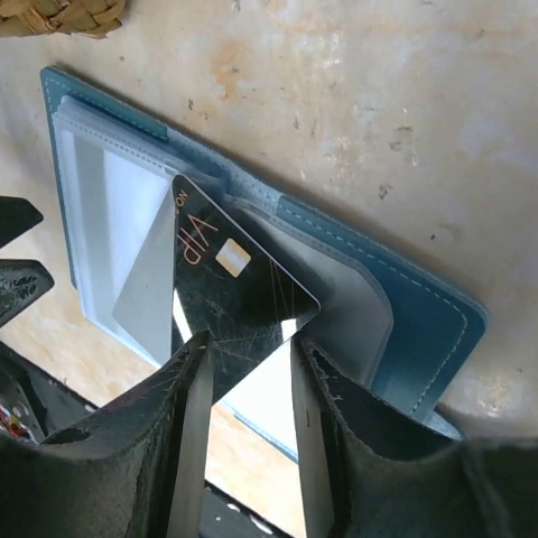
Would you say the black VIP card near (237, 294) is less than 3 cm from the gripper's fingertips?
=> Yep
